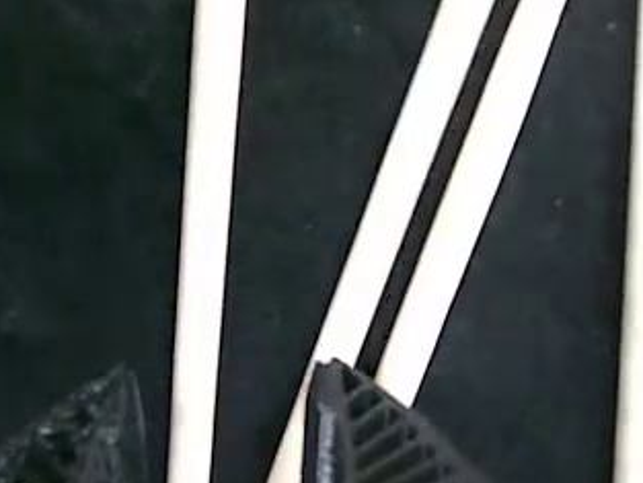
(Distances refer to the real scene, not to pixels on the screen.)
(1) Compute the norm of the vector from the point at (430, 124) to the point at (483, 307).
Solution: 1 inch
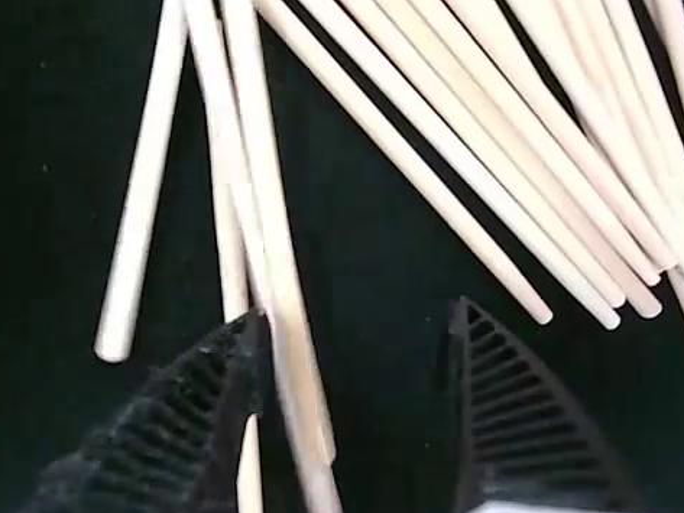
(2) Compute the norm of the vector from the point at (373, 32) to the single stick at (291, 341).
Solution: 3 inches
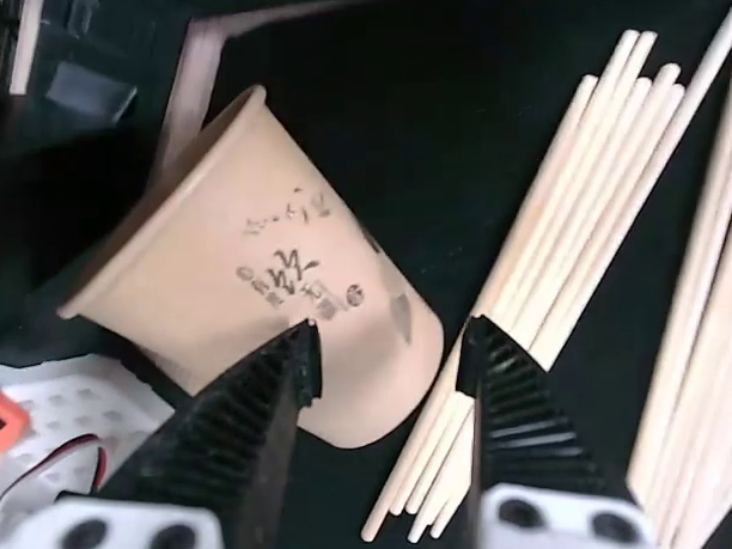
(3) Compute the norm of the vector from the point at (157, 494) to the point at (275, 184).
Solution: 3 inches
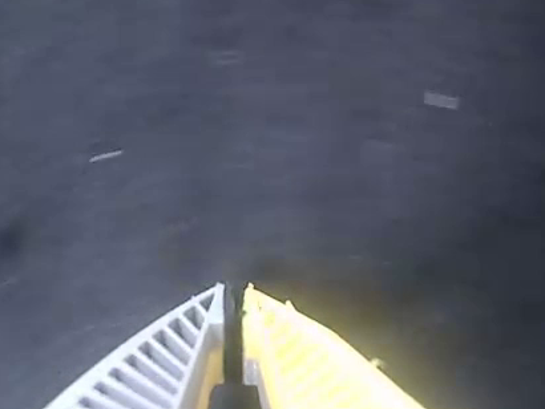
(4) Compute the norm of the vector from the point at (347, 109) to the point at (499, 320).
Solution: 2 inches
